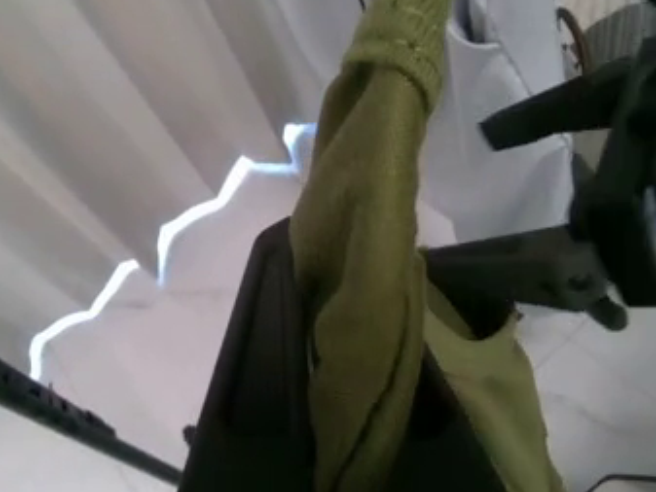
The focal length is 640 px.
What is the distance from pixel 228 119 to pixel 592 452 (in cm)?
97.7

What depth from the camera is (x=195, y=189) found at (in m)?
1.499

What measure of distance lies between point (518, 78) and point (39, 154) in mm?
937

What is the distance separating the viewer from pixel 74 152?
1.213 meters

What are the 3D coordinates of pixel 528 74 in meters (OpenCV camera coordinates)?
(0.155, -0.134, 0.519)

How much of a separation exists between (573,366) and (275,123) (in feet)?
2.754

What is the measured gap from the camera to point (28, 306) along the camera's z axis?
137.4 cm

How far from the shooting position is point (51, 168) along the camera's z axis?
1178mm

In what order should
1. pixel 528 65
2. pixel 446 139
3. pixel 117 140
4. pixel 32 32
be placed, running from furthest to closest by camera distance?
1. pixel 117 140
2. pixel 32 32
3. pixel 446 139
4. pixel 528 65

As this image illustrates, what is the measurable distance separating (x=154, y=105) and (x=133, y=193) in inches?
8.42

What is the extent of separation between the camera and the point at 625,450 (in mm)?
1062

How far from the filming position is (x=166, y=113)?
1.314m

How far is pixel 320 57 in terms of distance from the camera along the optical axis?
30.70 inches

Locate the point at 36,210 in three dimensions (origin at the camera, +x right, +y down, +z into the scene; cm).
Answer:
(-59.8, -7.2, 123.3)

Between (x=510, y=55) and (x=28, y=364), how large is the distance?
1.313 meters

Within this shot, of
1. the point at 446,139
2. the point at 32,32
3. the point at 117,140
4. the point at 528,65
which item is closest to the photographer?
the point at 528,65

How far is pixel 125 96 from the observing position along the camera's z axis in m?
1.222

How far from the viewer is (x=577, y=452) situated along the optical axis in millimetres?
1077

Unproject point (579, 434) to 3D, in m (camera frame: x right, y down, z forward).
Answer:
(0.411, 0.313, 1.091)

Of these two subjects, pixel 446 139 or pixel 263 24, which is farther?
pixel 263 24

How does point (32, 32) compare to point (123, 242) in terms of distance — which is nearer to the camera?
point (32, 32)

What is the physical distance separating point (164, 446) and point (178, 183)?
592 millimetres
